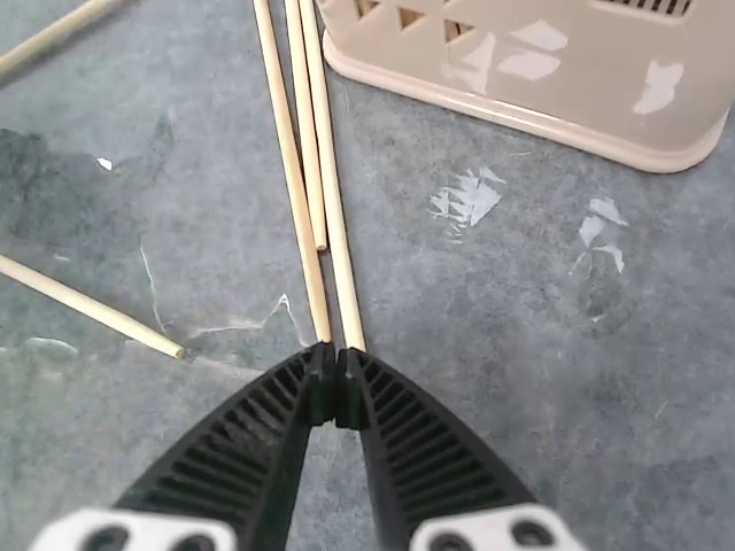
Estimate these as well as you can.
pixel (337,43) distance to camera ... 19.3 cm
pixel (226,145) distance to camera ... 20.3 cm
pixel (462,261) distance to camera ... 17.3 cm
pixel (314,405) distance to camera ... 11.8 cm
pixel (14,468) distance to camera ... 17.1 cm
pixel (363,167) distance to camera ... 19.1 cm
